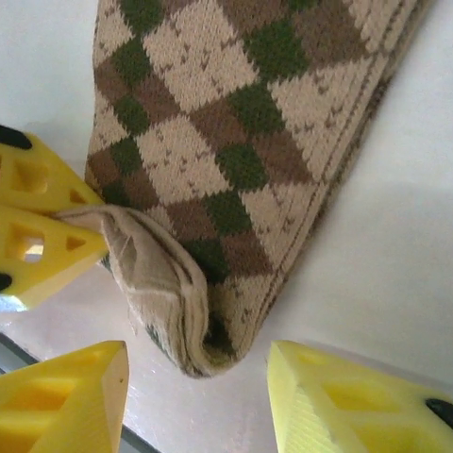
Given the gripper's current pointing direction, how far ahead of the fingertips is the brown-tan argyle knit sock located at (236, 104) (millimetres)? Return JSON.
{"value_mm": 22}

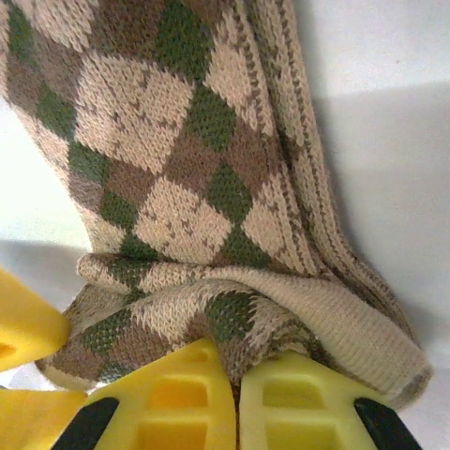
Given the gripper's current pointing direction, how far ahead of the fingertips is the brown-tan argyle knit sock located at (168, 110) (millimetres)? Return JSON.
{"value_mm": 12}

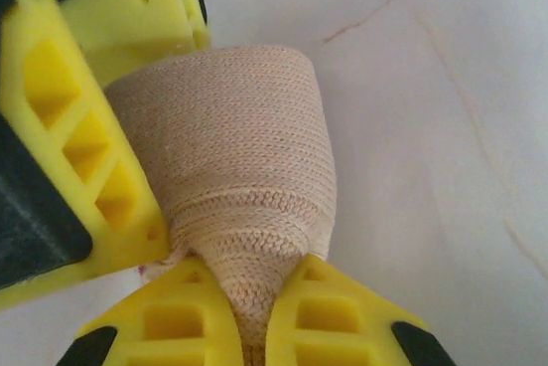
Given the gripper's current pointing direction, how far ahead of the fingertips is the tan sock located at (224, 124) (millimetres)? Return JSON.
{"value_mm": 11}

